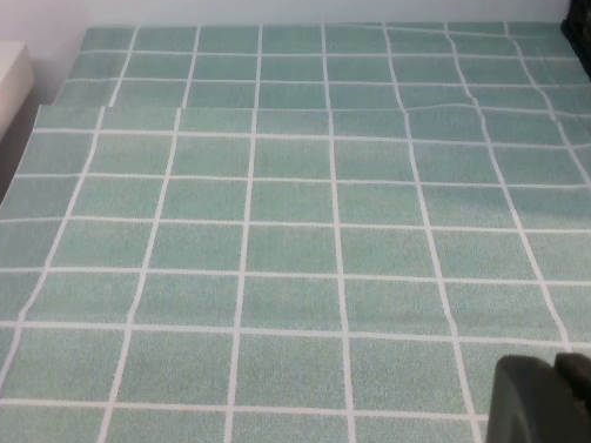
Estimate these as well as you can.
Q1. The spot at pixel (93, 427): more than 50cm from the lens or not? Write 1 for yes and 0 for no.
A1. 0

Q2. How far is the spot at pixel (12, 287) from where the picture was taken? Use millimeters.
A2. 332mm or so.

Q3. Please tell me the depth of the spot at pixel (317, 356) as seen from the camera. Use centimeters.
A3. 30.2cm.

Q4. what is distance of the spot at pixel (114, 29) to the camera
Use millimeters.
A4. It's roughly 553mm from the lens.

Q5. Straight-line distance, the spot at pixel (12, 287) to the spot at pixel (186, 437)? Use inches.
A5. Best guess: 4.8in.

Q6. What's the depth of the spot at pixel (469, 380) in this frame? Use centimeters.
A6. Maybe 29.5cm.

